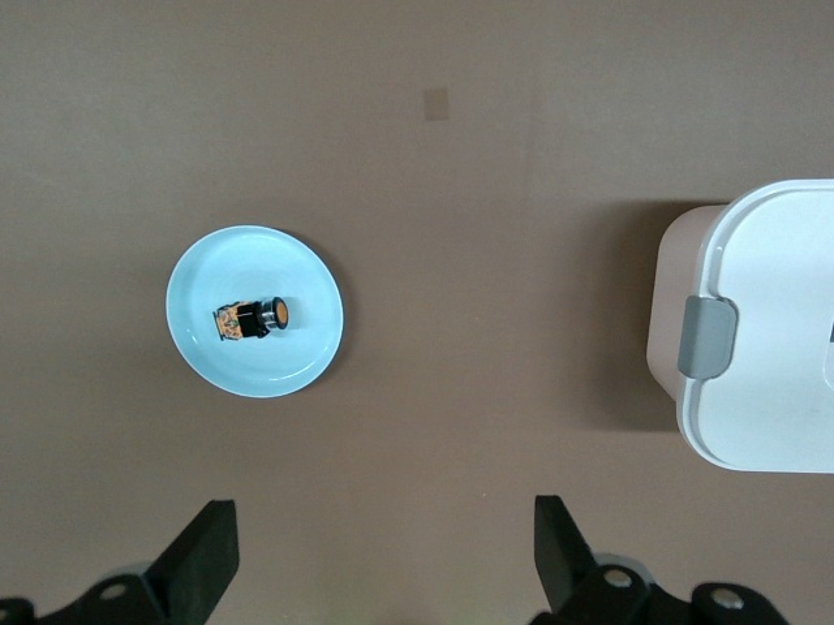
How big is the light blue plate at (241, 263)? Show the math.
Physical span ≈ 18.5 cm
Edge pixels: (167, 311), (342, 311)
Span in pixels = 342 - 167 = 175 px
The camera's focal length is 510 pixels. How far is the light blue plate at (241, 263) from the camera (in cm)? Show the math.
Distance from the camera = focal length * physical span / span in pixels = 510 * 18.5 / 175 = 53.9 cm
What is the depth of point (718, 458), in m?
0.413
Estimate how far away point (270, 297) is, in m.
0.538
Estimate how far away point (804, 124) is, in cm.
48.9
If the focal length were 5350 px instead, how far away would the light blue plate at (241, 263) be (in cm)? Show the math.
Distance from the camera = focal length * physical span / span in pixels = 5350 * 18.5 / 175 = 565.6 cm
